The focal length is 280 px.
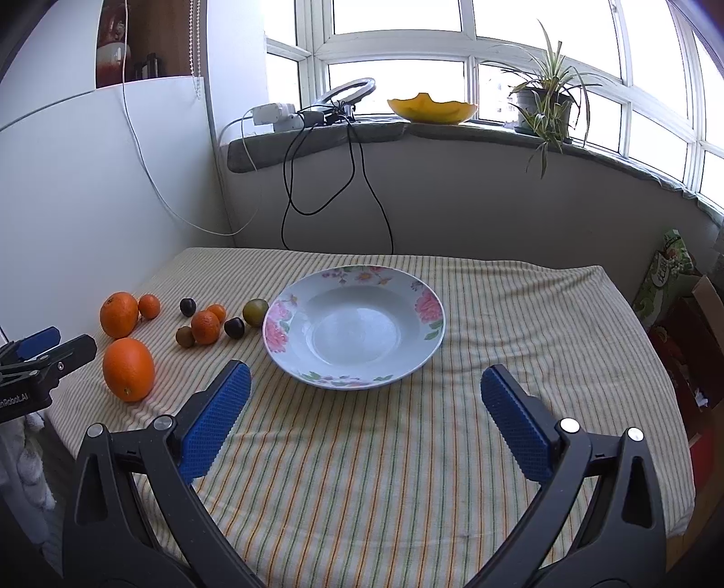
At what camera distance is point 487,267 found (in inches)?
14.69

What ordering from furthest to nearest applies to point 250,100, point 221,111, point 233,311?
point 250,100 > point 221,111 > point 233,311

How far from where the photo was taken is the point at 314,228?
2.041 ft

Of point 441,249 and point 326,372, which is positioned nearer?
point 326,372

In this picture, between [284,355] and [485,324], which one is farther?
[485,324]

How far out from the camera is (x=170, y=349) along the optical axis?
0.27 metres

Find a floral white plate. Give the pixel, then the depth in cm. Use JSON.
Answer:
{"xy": [430, 312], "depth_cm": 26.9}

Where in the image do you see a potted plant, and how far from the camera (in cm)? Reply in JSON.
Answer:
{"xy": [543, 104], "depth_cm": 33.0}

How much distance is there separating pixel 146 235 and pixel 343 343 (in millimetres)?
455

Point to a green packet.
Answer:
[665, 276]

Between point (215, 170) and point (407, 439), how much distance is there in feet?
2.29

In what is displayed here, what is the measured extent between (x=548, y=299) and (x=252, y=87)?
2.924 ft

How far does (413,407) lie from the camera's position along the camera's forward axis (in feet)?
0.69

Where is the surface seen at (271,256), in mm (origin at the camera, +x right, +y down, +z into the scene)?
(-151, -49, 439)

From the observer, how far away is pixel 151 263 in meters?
0.44

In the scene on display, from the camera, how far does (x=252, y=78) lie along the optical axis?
0.61m

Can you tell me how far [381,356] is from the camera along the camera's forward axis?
0.26 m

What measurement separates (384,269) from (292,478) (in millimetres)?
244

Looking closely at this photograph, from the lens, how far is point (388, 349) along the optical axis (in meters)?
0.26

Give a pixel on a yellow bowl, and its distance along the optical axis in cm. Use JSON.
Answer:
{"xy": [432, 109], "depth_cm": 43.4}

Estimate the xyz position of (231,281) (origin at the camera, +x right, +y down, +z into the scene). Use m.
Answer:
(-0.200, -0.007, 0.390)
